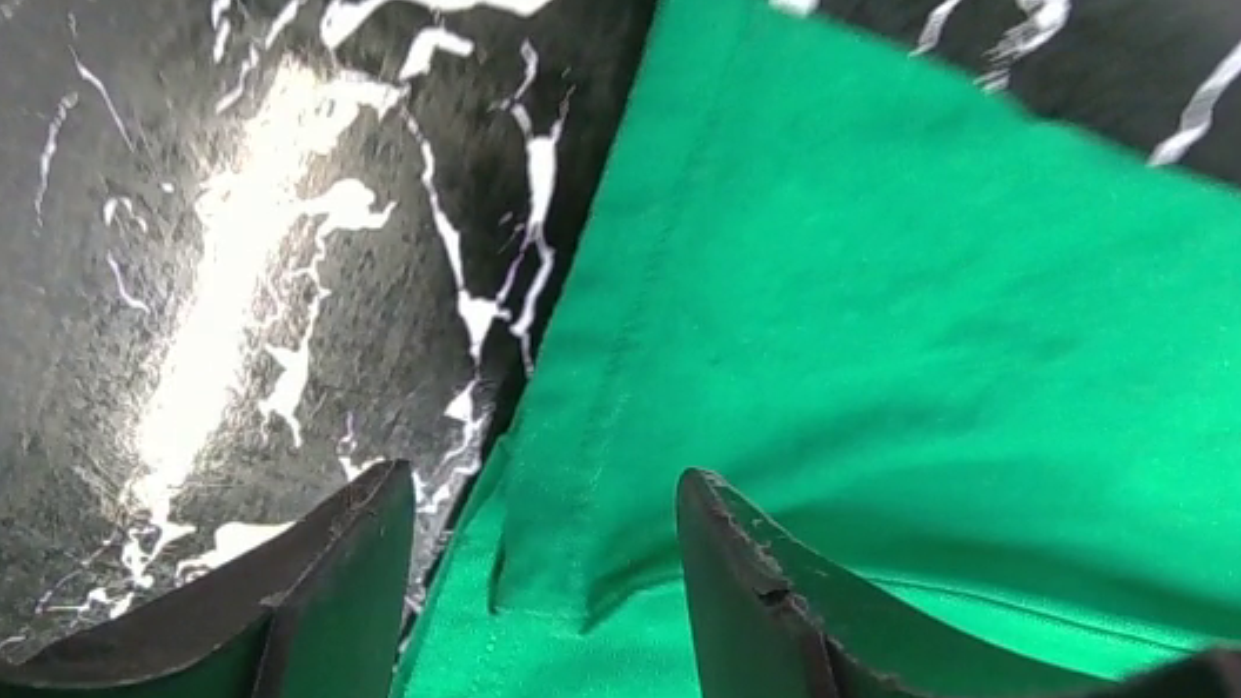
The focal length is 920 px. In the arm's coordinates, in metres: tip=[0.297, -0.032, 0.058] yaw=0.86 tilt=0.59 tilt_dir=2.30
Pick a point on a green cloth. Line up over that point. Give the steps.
Green cloth: at (993, 353)
Going straight down, the gripper lands at: (528, 414)
Offset right in the image ≈ 0.101 m
Offset up in the image ≈ 0.012 m
Image right, in the arm's axes = (cos(yaw), sin(yaw)) = (cos(0.86), sin(0.86)) = (0.652, 0.758)
Image up, in the arm's axes = (-sin(yaw), cos(yaw)) = (-0.758, 0.652)
Move = offset right × image right + offset up × image up = 0.101 × (0.652, 0.758) + 0.012 × (-0.758, 0.652) = (0.057, 0.084) m
Goal = tip + move = (0.297, -0.032) + (0.057, 0.084) = (0.354, 0.052) m
Length of the move = √(0.057² + 0.084²) = 0.102 m
Lined up to begin with (within 0.02 m)? 0.102 ≥ 0.02, so no
